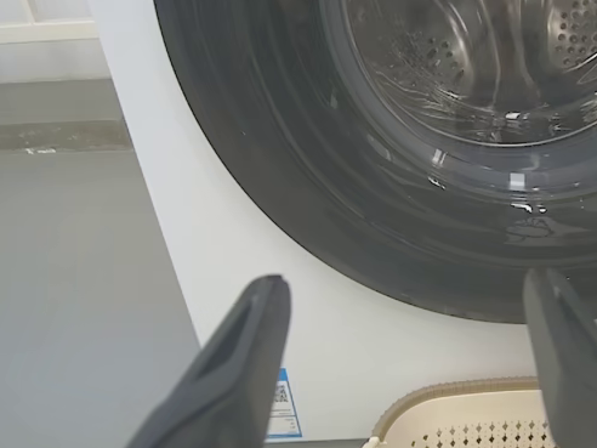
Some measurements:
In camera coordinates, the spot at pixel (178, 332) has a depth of 0.80 meters.
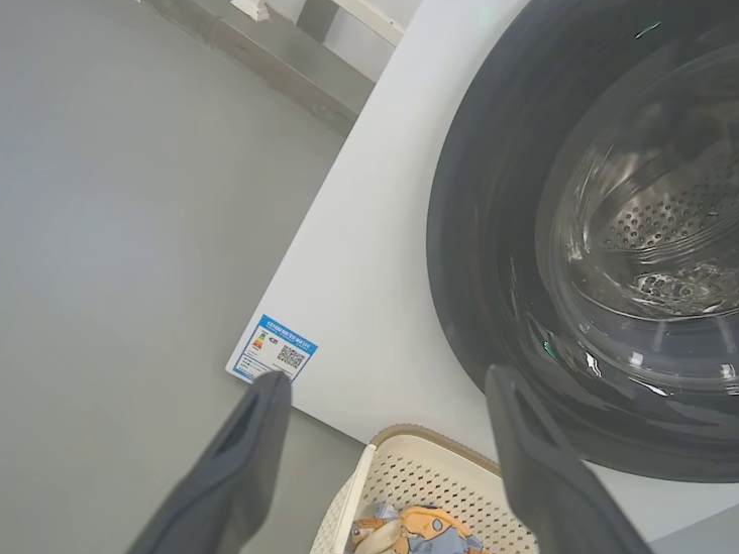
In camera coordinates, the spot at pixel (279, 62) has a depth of 1.01 meters.
